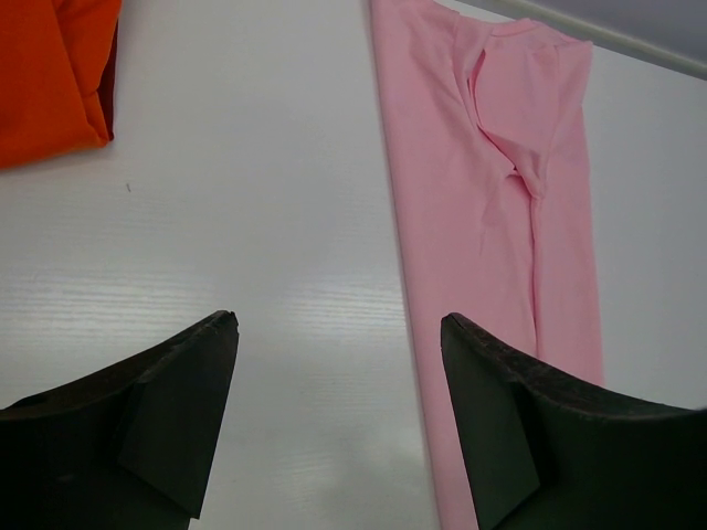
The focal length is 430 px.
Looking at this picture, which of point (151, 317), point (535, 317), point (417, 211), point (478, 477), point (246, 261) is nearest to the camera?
point (478, 477)

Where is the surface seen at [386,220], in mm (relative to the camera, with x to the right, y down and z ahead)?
(26, -45, 385)

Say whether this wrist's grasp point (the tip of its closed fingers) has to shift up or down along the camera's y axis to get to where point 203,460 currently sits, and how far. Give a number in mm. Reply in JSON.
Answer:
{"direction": "down", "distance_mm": 36}

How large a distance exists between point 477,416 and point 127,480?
0.252 feet

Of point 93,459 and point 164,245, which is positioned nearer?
point 93,459

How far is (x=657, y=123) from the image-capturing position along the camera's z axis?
54.3cm

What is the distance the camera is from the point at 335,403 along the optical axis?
345mm

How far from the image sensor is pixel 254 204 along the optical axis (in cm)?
34.6

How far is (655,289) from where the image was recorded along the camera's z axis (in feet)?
1.637

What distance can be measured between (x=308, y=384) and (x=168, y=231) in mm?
158

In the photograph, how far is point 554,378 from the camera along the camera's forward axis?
0.284 ft

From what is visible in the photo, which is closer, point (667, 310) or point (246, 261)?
point (246, 261)

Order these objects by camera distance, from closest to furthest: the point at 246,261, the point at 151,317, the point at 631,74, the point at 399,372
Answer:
the point at 151,317 < the point at 246,261 < the point at 399,372 < the point at 631,74

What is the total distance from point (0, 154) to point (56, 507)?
29.8cm

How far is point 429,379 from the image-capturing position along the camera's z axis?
1.228 feet

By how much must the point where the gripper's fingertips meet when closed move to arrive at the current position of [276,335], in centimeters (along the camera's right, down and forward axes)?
(-5.6, 3.4, 18.7)

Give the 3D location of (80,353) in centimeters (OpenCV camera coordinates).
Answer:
(-18.7, 5.6, 28.9)

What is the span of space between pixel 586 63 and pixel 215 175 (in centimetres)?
45.2

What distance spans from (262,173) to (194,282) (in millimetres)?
102

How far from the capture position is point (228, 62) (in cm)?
35.4

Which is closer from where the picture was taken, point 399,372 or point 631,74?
point 399,372

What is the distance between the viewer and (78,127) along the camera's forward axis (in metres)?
0.280

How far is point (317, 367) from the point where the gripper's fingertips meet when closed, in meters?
0.206

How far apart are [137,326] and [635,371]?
19.54 inches

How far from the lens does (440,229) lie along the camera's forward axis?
40.2 cm

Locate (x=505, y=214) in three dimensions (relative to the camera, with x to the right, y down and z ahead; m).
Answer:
(0.149, -0.056, 0.431)

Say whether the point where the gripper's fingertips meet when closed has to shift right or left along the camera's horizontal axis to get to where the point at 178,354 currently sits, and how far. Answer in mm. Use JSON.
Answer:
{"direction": "left", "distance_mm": 36}
